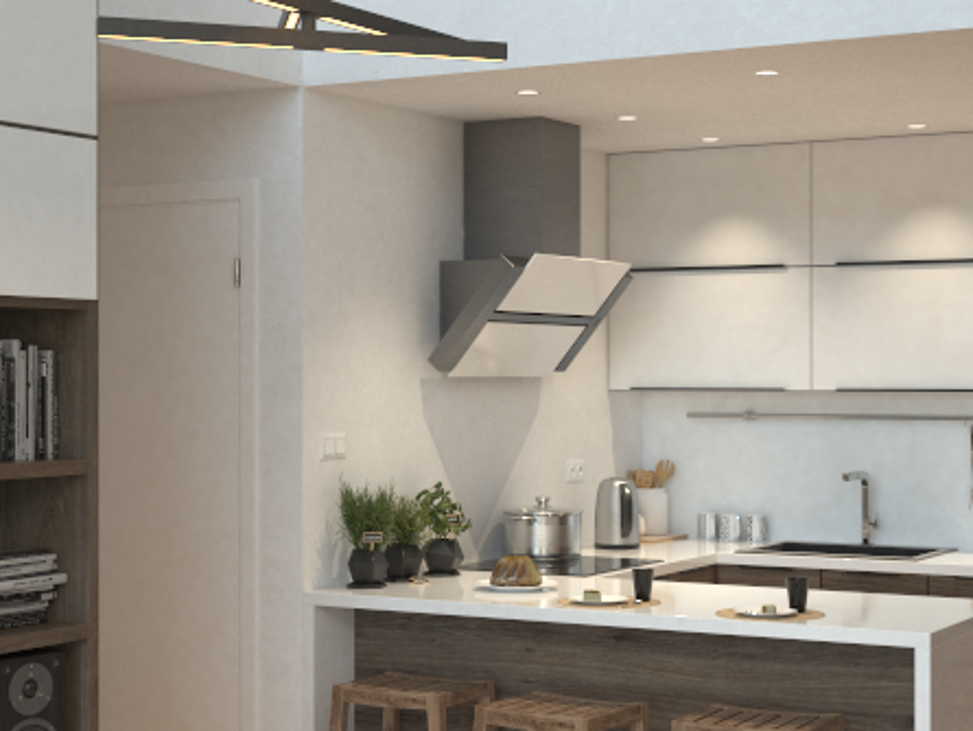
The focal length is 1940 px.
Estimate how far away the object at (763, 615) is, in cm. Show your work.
Opposite edges: (715, 611), (823, 616)
Real size ~ 30.0 cm
Apparent size = sqrt((823 - 715)**2 + (616 - 611)**2) = 108 px
Depth = focal length * real size / apparent size = 1940 * 30.0 / 108 = 538.9 cm
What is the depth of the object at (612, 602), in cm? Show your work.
Opposite edges: (557, 598), (665, 607)
Real size ~ 31.5 cm
Apparent size = sqrt((665 - 557)**2 + (607 - 598)**2) = 108 px
Depth = focal length * real size / apparent size = 1940 * 31.5 / 108 = 565.8 cm
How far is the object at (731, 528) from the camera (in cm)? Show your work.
Opposite edges: (696, 527), (767, 530)
Real size ~ 28.5 cm
Apparent size = sqrt((767 - 696)**2 + (530 - 527)**2) = 71 px
Depth = focal length * real size / apparent size = 1940 * 28.5 / 71 = 778.7 cm
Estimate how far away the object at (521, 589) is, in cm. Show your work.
Opposite edges: (474, 588), (558, 587)
Real size ~ 26.1 cm
Apparent size = sqrt((558 - 474)**2 + (588 - 587)**2) = 84 px
Depth = focal length * real size / apparent size = 1940 * 26.1 / 84 = 602.8 cm
